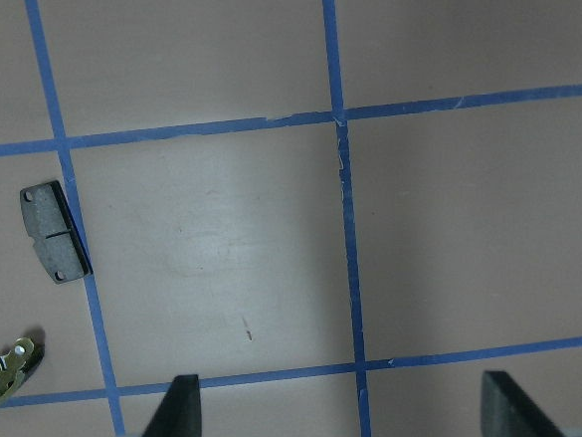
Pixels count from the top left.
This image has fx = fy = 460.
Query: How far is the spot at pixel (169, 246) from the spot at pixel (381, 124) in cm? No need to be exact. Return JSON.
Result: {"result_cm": 22}
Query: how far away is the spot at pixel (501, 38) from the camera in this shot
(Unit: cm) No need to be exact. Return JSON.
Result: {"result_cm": 38}
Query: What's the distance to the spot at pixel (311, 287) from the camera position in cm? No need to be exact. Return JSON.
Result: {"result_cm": 43}
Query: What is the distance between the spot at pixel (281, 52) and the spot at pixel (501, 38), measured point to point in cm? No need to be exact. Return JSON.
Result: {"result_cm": 19}
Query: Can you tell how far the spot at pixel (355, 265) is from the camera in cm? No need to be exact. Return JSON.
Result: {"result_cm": 42}
